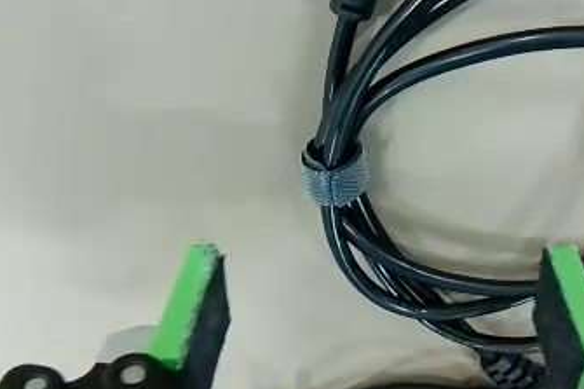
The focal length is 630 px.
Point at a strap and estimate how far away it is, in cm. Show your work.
Position in the image: (332, 175)
Edges: (306, 181), (369, 175)
Size in the image = sqrt((369 - 306)^2 + (181 - 175)^2) = 63 px
Actual size ≈ 1.9 cm
Depth = focal length * actual size / size in the image = 630 * 1.9 / 63 = 19.0 cm
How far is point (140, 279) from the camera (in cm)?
24.0
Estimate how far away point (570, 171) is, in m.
0.199
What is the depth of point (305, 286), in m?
0.231
